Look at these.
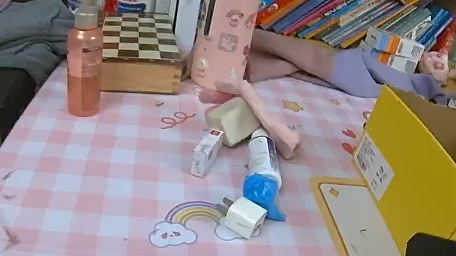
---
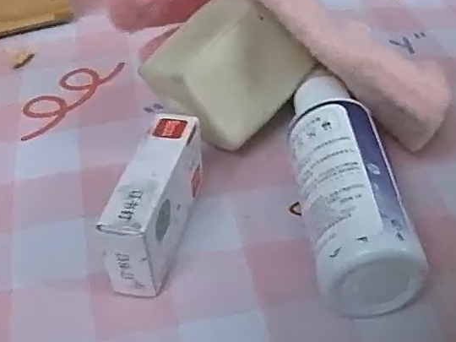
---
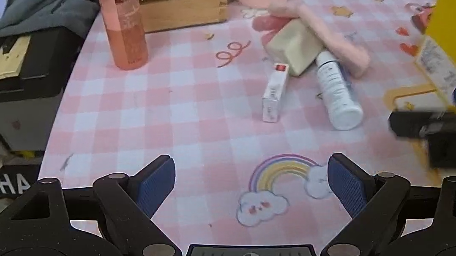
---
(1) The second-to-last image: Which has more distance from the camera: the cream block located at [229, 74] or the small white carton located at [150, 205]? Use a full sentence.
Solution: Comparing the cream block located at [229, 74] and the small white carton located at [150, 205], the more distant object is the cream block.
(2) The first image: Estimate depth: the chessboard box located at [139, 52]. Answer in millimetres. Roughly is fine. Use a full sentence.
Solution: Looking through the camera, the chessboard box located at [139, 52] is about 545 millimetres away.
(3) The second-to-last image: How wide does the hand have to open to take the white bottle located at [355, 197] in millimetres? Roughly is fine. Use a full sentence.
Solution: To grasp the white bottle located at [355, 197], the gripper must open about 32 millimetres.
